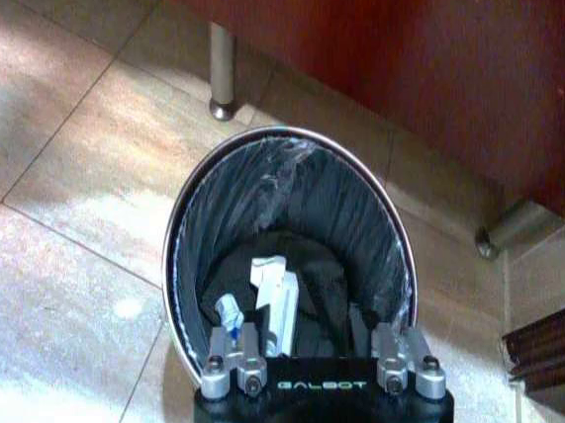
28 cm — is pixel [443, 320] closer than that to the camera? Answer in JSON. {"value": false}
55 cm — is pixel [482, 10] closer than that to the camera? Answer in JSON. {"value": true}
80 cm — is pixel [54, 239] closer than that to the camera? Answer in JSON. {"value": true}
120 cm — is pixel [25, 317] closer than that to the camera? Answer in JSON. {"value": true}
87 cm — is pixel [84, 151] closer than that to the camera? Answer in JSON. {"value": true}
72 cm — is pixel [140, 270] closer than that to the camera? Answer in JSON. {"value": true}
